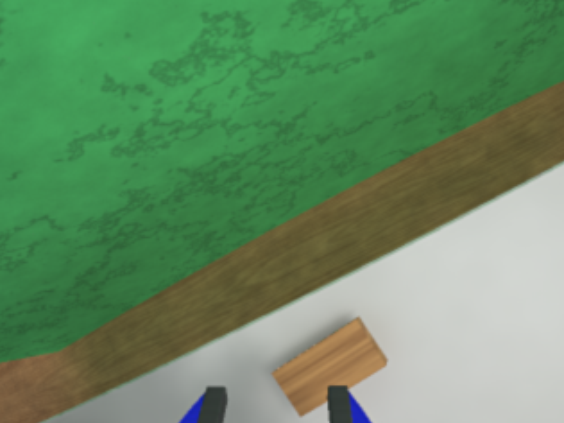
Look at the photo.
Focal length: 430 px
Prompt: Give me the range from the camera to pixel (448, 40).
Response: Looking through the camera, pixel (448, 40) is about 60.2 cm away.

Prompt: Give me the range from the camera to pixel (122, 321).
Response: Looking through the camera, pixel (122, 321) is about 133.8 cm away.

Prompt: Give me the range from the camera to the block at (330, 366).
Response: Looking through the camera, the block at (330, 366) is about 25.3 cm away.

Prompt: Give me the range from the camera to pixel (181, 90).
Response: Looking through the camera, pixel (181, 90) is about 46.1 cm away.

